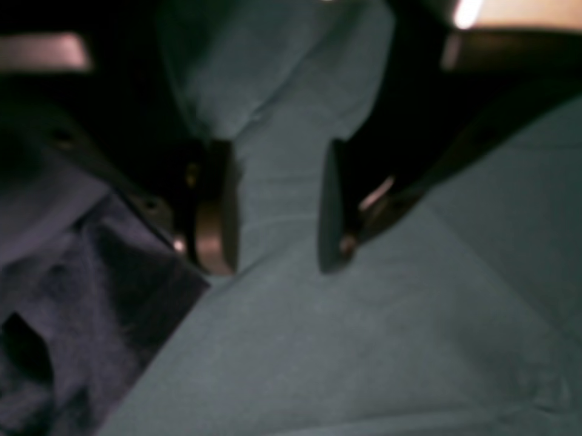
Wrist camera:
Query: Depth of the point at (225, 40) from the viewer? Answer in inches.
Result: About 7.2 in
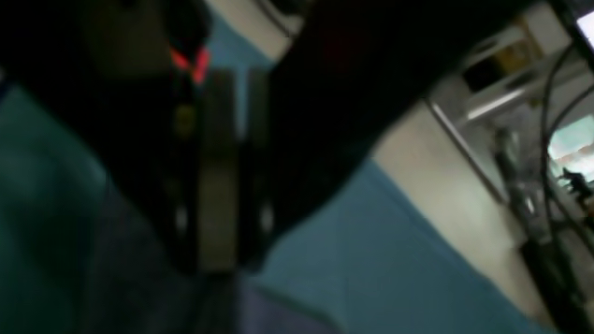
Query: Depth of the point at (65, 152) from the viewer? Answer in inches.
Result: About 6.3 in
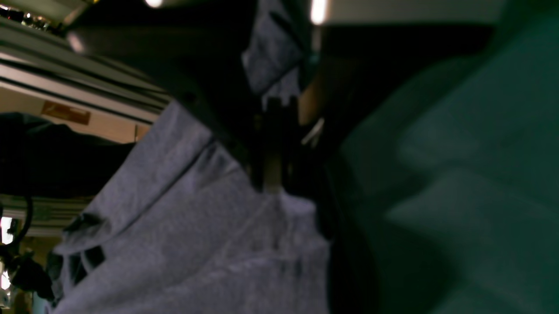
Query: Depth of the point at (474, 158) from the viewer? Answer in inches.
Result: About 3.1 in
